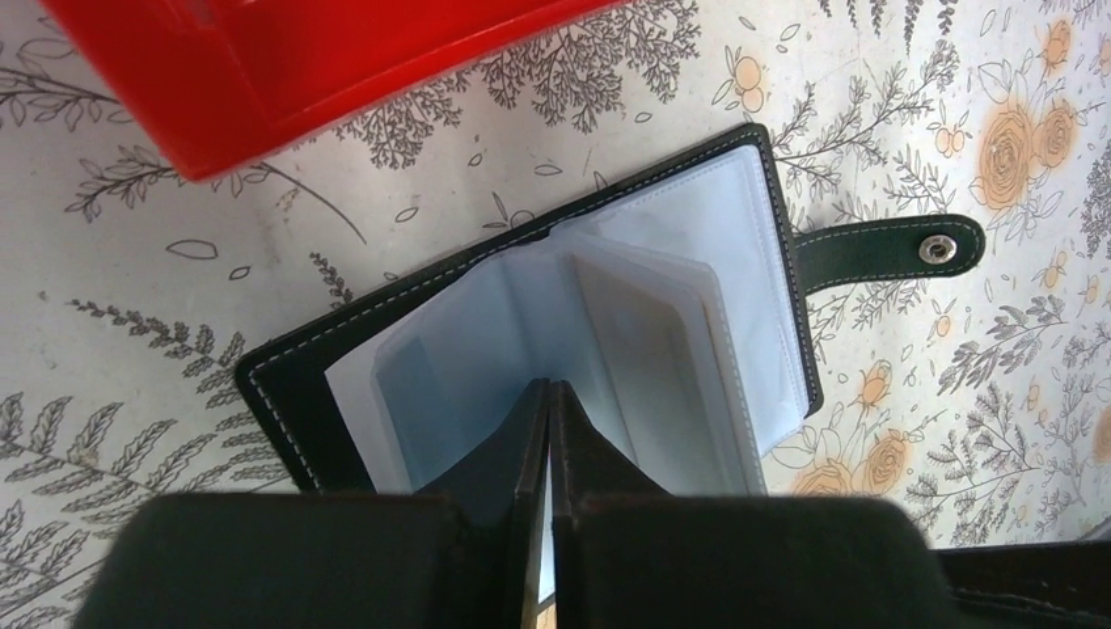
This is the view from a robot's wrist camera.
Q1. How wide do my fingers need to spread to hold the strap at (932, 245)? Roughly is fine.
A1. Approximately 2 cm

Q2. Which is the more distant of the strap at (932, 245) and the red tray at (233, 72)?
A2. The strap

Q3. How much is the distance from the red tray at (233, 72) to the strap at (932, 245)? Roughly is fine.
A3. Approximately 18 cm

